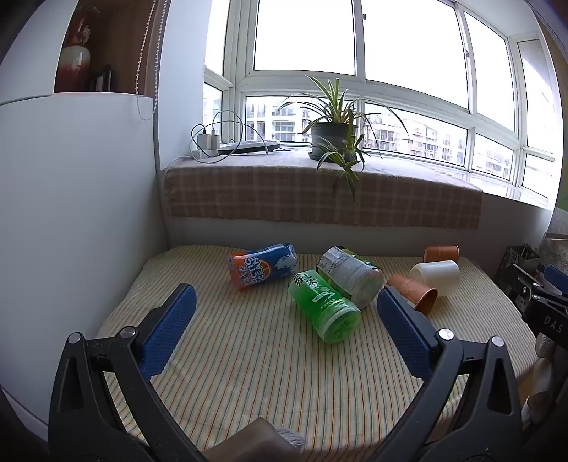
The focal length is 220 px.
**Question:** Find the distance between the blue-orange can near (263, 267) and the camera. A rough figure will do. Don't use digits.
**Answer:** Thirty-nine centimetres.

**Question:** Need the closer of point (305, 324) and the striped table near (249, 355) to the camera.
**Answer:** The striped table near (249, 355).

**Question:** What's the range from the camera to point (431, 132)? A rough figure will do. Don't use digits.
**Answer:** One hundred fourteen centimetres.

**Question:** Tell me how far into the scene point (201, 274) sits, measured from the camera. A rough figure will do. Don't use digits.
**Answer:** Forty-three centimetres.

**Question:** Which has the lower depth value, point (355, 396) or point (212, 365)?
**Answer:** Point (355, 396).

